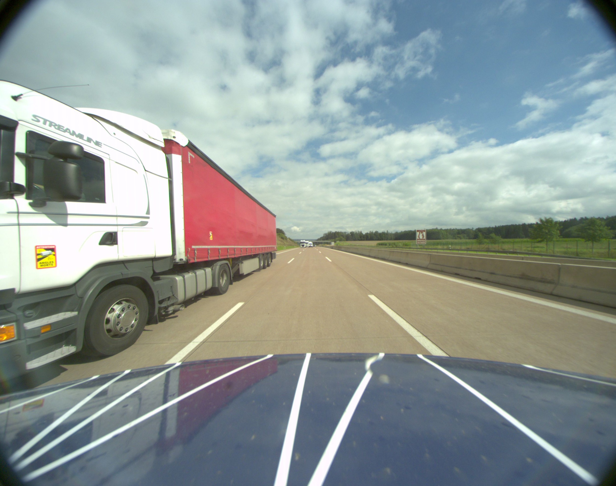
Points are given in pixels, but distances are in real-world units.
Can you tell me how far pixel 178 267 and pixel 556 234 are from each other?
241 feet

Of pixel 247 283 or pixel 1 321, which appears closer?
pixel 1 321

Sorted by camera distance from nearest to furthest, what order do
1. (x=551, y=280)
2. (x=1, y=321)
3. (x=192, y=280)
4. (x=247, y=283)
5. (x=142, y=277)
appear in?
1. (x=1, y=321)
2. (x=142, y=277)
3. (x=192, y=280)
4. (x=551, y=280)
5. (x=247, y=283)

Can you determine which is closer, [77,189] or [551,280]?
[77,189]

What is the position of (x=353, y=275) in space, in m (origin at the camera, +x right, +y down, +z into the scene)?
(2.27, 1.50, 10.94)

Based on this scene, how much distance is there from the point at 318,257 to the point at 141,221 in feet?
67.8

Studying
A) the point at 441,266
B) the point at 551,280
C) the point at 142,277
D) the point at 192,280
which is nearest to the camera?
the point at 142,277

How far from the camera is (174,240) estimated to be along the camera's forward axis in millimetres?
4550

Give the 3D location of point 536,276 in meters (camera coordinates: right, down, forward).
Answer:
(6.44, 0.88, 6.12)

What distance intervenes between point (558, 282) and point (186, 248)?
365 inches

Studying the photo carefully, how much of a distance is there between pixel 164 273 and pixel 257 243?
286 inches

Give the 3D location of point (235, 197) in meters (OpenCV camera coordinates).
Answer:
(-2.80, -1.83, 8.21)

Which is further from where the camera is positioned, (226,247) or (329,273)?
(329,273)

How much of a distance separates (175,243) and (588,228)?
72.9 metres

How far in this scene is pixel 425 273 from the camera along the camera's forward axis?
1083 cm

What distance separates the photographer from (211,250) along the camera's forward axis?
243 inches

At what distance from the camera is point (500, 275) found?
7.29 metres

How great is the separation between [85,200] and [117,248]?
0.85 meters

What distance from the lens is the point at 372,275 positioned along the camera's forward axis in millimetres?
10792

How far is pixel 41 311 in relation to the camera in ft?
7.81

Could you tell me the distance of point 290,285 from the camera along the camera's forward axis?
8.82 m

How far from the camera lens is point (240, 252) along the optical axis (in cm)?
868

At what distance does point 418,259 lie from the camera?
42.4 feet
